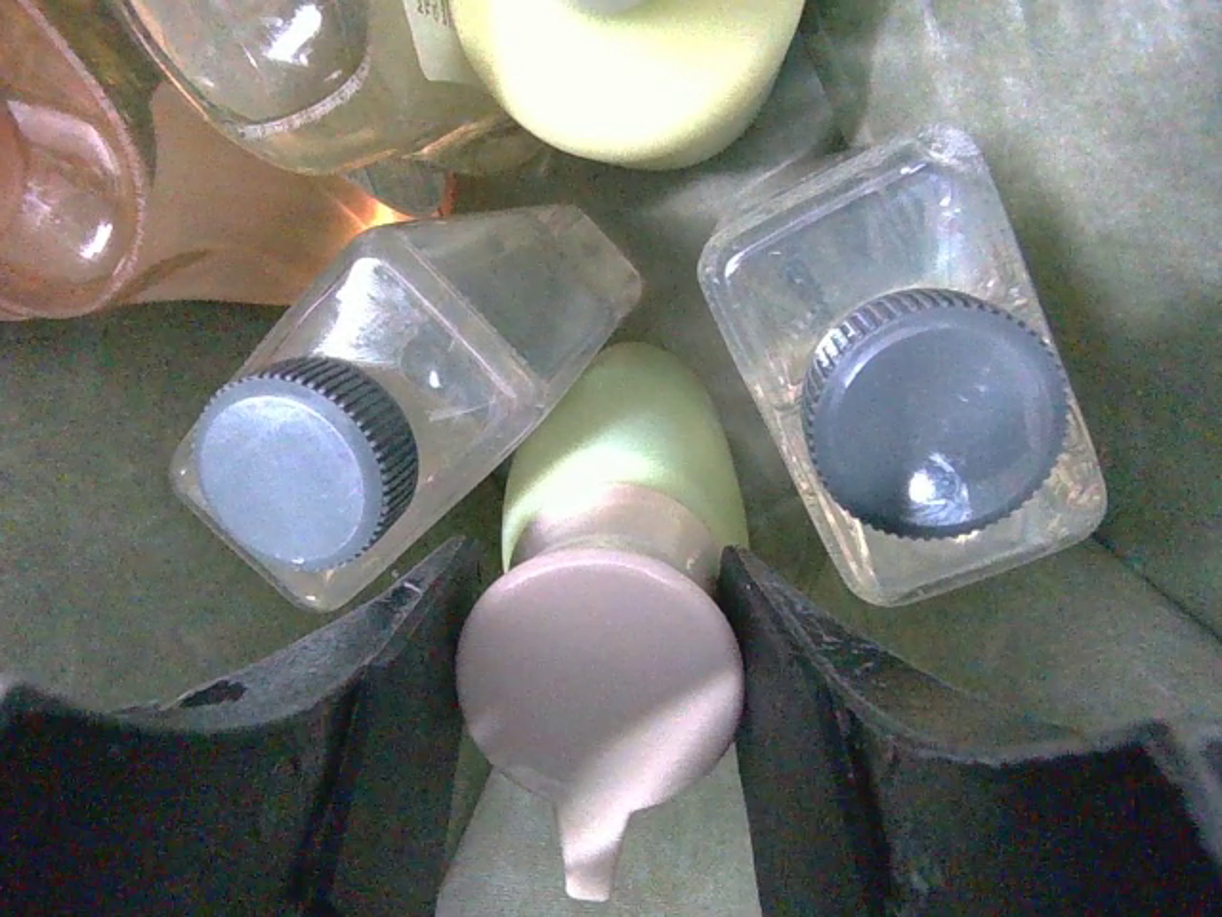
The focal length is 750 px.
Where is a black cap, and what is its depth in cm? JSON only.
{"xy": [936, 400], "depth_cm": 10.3}
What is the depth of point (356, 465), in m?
0.12
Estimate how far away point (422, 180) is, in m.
0.24
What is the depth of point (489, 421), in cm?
13.5
